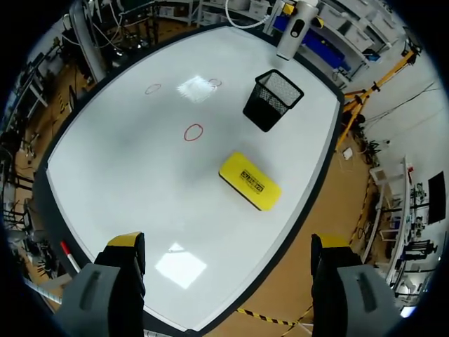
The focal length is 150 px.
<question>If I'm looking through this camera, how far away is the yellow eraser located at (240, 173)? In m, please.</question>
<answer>That's 0.243 metres.</answer>
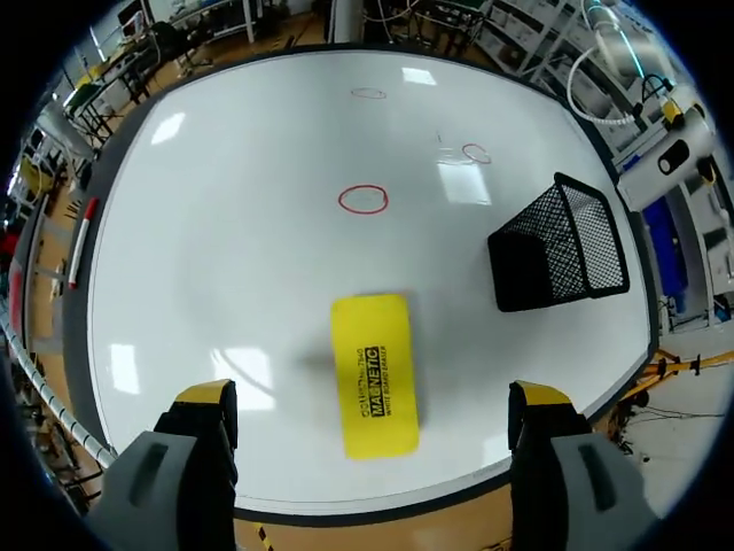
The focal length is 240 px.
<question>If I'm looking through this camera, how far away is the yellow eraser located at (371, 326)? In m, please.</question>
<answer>That's 0.149 metres.</answer>
